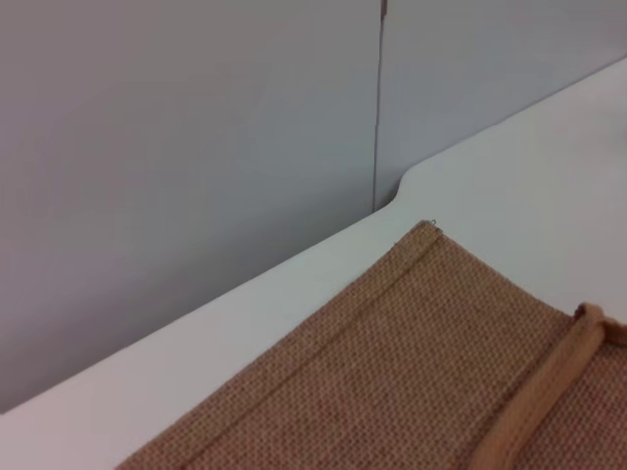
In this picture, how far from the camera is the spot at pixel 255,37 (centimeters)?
30 cm.

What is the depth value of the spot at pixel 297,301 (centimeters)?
32 cm.

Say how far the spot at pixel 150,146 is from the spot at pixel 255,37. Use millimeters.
75 mm.

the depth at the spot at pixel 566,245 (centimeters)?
35 cm.

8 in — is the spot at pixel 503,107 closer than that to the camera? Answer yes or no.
No.

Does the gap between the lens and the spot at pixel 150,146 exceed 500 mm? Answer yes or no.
No.

